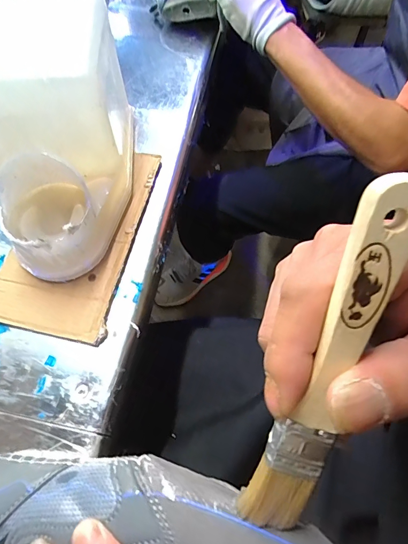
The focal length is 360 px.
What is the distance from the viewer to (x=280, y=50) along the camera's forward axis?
504 millimetres

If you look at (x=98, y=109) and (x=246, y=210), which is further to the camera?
(x=246, y=210)

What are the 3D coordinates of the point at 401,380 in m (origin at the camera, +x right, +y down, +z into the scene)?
(0.072, 0.039, 0.137)

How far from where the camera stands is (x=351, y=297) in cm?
13.3

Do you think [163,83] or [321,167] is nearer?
[163,83]

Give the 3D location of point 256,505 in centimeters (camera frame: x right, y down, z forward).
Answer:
(2.4, 10.6, 17.4)

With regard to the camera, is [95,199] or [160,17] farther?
[160,17]

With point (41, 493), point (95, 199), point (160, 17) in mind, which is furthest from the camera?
point (160, 17)

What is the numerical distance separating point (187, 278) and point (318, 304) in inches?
37.10

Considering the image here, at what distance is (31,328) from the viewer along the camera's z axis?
0.345 meters

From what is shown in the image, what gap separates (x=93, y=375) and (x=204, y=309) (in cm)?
78.7

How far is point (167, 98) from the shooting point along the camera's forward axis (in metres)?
0.513

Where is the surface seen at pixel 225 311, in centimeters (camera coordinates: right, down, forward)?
(6.7, 12.0, 113.0)

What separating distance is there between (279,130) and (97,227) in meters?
0.677

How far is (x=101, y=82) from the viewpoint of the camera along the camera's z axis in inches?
12.13

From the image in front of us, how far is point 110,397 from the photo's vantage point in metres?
0.328

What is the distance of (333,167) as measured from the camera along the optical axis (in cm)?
66.4

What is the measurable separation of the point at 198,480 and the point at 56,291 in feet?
0.799

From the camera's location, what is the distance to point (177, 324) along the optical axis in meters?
0.608

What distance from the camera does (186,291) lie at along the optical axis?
3.586 ft

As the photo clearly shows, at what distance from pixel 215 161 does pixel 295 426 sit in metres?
1.375

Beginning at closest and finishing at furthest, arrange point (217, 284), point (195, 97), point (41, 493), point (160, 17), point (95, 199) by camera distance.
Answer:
point (41, 493) → point (95, 199) → point (195, 97) → point (160, 17) → point (217, 284)

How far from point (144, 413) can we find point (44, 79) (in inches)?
15.32
